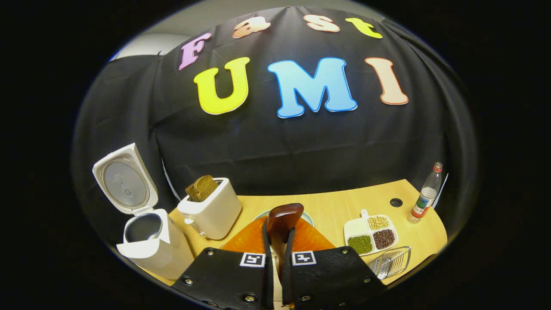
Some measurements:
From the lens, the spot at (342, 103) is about 480 mm away.
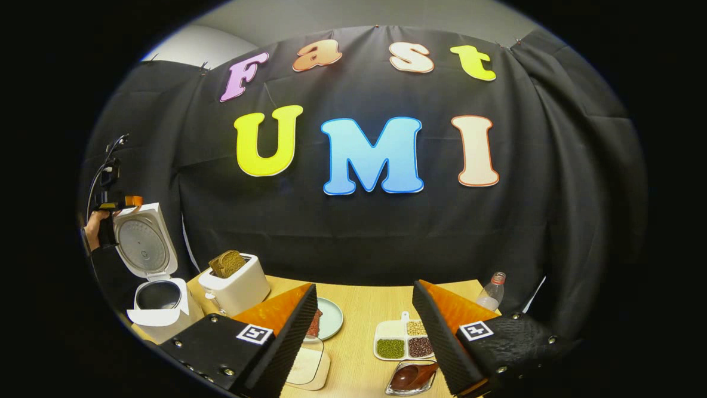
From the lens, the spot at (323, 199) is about 651 mm away.
